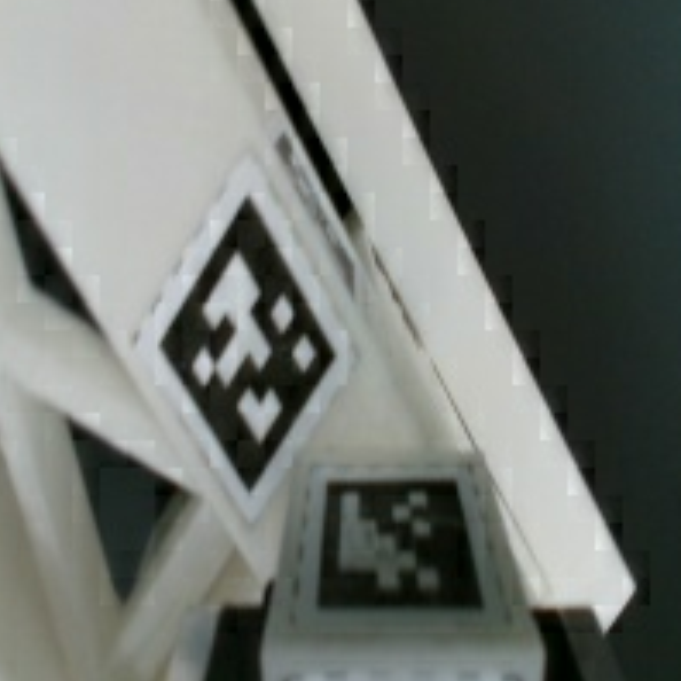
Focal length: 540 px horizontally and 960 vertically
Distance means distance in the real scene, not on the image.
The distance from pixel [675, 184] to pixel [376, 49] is 4.4 in.
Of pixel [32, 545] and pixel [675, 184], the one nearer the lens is pixel [32, 545].
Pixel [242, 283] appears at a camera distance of 3.4 in.
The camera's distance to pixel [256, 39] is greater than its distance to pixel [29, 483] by 2.7 in.
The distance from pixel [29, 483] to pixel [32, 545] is 0.3 in.
